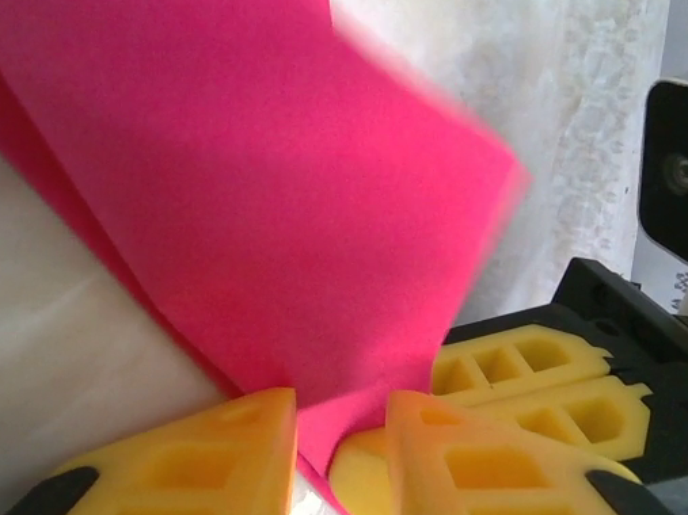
Input: sideways move needed to align with the pink paper sheet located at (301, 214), in centimeters? Use signs: + is left.
Output: +0.6
